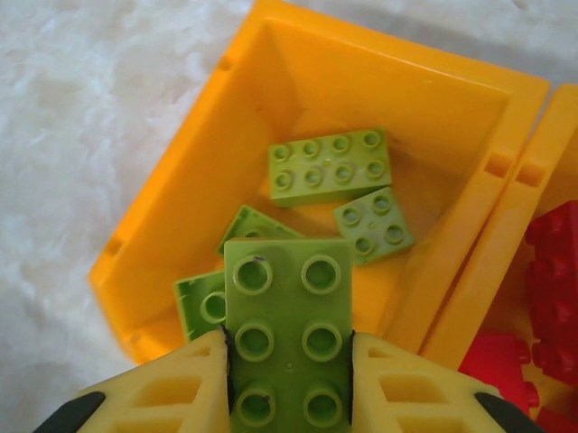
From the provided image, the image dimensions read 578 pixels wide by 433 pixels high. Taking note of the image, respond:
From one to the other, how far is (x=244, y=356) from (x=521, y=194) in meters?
0.096

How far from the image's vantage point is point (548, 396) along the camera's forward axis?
0.157 meters

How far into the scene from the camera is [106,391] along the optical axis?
6.3 cm

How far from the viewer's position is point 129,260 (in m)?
0.147

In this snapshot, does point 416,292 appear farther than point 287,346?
Yes

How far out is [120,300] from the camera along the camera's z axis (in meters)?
0.153

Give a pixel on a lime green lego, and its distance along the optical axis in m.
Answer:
(287,335), 0.084 m

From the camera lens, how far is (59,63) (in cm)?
28.8

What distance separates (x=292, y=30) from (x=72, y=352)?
0.750 feet

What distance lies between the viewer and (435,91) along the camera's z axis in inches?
5.40

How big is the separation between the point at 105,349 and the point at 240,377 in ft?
0.578

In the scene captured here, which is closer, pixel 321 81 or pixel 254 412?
pixel 254 412

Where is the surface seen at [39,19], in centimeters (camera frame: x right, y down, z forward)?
(-21.7, -17.5, 30.6)

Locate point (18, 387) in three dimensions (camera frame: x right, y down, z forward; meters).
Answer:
(-0.176, 0.109, 0.228)

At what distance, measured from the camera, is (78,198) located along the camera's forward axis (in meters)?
0.251

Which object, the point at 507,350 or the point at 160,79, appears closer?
the point at 507,350

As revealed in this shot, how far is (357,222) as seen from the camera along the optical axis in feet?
0.575

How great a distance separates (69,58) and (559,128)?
333 millimetres
